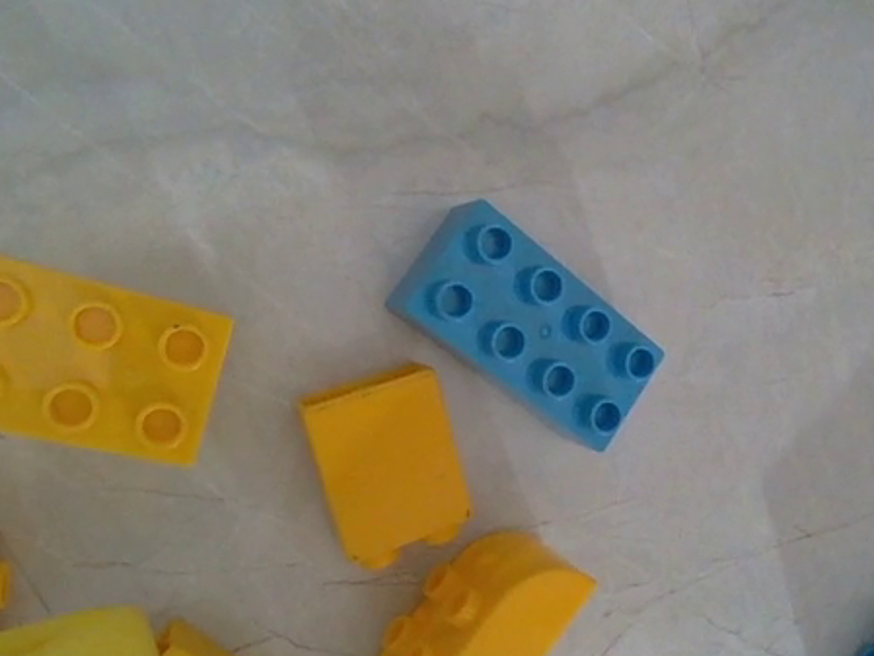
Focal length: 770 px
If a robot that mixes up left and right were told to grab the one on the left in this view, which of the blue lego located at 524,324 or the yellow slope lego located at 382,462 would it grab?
the blue lego
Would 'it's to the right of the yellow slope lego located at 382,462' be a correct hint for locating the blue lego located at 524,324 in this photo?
yes
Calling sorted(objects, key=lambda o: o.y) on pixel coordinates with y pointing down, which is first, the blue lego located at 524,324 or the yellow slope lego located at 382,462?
the blue lego
